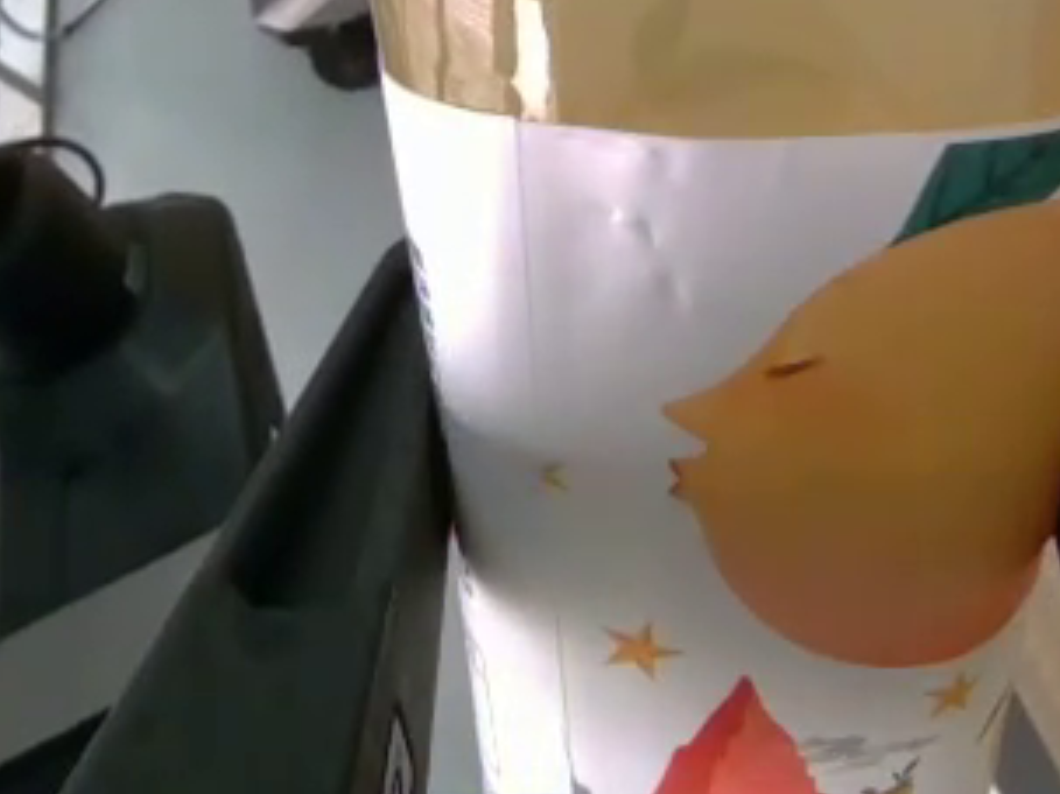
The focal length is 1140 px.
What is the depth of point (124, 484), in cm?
46.0
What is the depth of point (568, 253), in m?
0.077
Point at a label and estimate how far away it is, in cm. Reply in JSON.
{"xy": [764, 330], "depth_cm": 7.8}
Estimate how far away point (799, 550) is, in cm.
8.8
